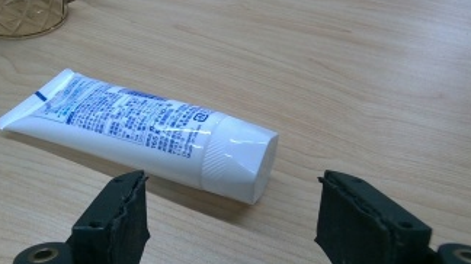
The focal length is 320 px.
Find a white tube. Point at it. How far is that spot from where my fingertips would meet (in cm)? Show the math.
Where the fingertips would meet: pixel (230, 190), depth: about 11.2 cm
White tube: pixel (170, 138), depth: about 14.6 cm
Forward = object depth - fingertip depth = 14.6 - 11.2 = 3.4 cm
Right of the fingertips: about -2.5 cm
Down from the fingertips: about -2.2 cm
Total distance = sqrt(forward^2 + right^2 + down^2) = sqrt(3.4^2 + (-2.5)^2 + (-2.2)^2) = 4.8 cm
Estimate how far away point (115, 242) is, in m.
0.07
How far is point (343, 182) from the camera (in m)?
0.09
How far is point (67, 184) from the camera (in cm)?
16.8
